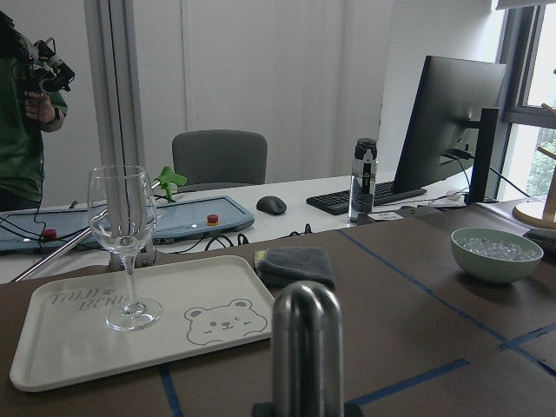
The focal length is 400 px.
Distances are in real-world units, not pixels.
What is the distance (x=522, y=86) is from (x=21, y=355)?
3.017 metres

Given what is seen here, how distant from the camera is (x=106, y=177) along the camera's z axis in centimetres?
45.0

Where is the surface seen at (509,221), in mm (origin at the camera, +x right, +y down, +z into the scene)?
(525, 23, 916)

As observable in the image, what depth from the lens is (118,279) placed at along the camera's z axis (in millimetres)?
614

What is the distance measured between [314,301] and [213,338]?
41.0 cm

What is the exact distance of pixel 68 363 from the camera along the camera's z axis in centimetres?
44.2

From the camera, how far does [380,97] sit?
88.85 inches

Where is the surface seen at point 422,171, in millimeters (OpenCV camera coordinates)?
(361, -98, 1011)

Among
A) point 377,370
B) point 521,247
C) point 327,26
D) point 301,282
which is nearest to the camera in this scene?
point 301,282

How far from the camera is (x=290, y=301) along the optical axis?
0.380 feet

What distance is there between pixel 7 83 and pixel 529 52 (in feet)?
9.234

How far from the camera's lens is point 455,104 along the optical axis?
1004 mm

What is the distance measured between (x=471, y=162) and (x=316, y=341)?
121.9 cm

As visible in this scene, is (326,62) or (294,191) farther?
(326,62)

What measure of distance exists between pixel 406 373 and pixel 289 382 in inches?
15.28

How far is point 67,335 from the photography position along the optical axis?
0.488m

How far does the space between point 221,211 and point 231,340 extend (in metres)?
0.707

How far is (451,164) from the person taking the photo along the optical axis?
3.671ft

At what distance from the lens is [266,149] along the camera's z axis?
1923mm

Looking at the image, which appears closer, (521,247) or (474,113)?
(521,247)

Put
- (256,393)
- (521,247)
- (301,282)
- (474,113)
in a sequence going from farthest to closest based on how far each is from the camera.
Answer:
(474,113) > (521,247) > (256,393) > (301,282)

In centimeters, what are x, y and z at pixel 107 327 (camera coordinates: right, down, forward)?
(-21.5, 14.6, 50.7)
